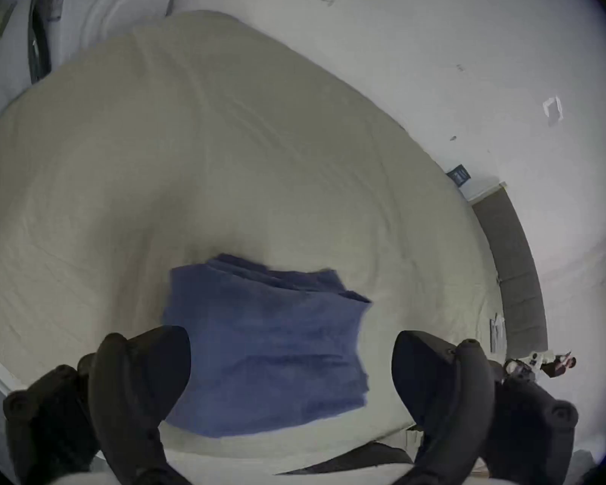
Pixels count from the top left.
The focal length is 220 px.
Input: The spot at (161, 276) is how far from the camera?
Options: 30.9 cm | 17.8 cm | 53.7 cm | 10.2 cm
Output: 17.8 cm
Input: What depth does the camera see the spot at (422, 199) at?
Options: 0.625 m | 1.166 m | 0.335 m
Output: 0.625 m
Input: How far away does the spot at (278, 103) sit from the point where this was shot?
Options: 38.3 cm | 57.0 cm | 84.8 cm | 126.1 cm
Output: 38.3 cm
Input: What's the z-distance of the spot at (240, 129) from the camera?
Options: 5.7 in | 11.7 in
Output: 11.7 in
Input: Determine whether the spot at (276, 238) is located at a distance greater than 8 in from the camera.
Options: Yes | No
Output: Yes
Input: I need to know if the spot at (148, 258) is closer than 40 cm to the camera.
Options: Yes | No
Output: Yes
